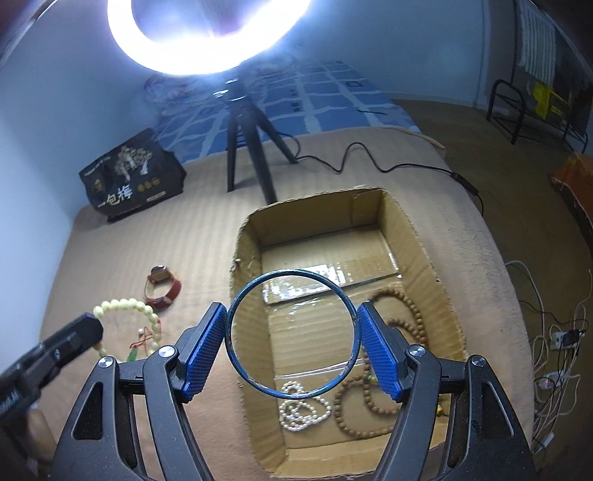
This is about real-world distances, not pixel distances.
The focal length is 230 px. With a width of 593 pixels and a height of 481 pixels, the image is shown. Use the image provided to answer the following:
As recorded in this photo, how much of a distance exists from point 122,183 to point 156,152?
0.11m

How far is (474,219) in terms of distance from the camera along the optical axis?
0.860ft

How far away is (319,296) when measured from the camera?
9.38 inches

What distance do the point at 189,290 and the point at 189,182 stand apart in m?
0.25

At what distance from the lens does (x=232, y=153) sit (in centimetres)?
32.1

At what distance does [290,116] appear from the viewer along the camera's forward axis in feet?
1.81

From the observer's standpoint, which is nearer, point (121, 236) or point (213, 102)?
point (121, 236)

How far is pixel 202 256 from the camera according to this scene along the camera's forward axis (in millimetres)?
309

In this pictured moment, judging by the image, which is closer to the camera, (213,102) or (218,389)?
(218,389)

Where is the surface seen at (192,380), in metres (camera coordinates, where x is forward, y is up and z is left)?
(0.066, -0.049, 0.036)

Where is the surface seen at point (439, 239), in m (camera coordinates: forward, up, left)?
(0.253, 0.009, -0.192)

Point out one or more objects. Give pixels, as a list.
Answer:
- blue bangle [293,272]
- bracelet [126,305]
- wooden bead necklace [411,315]
- pearl strand [300,411]

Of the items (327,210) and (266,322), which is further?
(327,210)

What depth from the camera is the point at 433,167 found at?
331 millimetres

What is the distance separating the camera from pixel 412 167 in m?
0.34

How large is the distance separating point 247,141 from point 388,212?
197mm

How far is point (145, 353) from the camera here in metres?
0.23

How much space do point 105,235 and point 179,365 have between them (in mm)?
517
